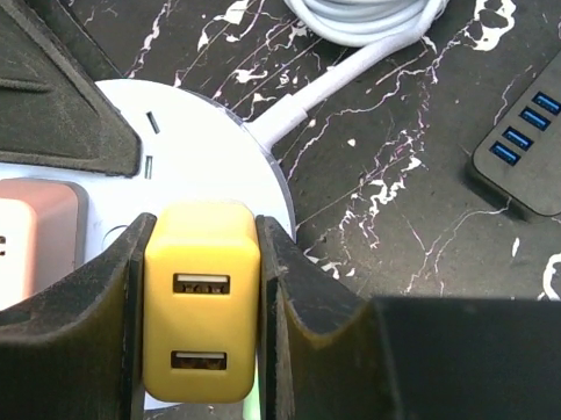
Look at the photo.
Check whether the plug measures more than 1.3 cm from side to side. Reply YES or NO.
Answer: YES
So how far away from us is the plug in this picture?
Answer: 11.0 cm
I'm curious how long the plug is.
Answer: 4.8 cm
